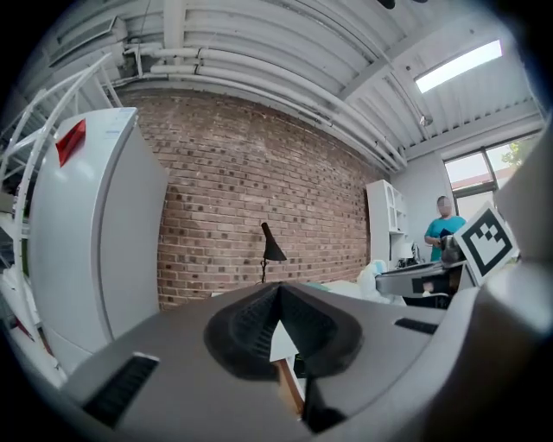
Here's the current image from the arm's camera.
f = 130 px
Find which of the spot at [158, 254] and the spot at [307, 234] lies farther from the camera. the spot at [307, 234]
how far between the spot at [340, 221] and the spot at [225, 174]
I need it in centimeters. 122.1 cm
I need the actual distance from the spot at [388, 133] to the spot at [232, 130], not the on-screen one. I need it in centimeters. 255.9 cm
